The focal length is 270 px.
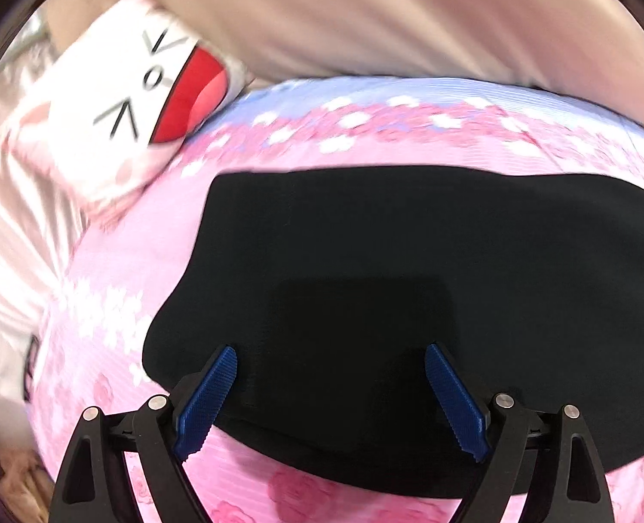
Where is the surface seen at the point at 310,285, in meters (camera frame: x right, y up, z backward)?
(-0.006, -0.013, -0.137)

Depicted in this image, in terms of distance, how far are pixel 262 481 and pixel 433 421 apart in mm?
93

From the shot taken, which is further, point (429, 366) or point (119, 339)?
point (119, 339)

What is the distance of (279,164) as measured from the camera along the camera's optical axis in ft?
0.83

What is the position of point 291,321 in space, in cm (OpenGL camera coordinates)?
(-1.5, -3.0, -12.9)

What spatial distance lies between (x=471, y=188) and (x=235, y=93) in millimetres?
434

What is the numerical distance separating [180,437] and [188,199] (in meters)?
0.26

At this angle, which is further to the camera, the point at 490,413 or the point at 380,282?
the point at 380,282

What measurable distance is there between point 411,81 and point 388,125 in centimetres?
15.2

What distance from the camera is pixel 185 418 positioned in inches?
2.41

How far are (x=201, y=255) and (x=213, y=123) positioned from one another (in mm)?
346

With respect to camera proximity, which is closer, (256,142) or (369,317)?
(369,317)

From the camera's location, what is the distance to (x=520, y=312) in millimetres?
104

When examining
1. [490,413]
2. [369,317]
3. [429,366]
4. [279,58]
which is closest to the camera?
[490,413]

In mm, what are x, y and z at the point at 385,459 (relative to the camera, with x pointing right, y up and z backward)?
(26, -84, -88)

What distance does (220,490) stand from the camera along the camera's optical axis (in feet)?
0.33

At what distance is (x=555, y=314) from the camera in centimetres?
9.8

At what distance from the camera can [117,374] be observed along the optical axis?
15.8 centimetres

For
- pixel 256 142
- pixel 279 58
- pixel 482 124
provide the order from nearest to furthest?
pixel 482 124
pixel 256 142
pixel 279 58

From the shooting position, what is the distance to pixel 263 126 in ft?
1.05

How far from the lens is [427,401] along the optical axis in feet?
0.32

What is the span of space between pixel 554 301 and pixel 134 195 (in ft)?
1.57

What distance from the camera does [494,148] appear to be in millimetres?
200
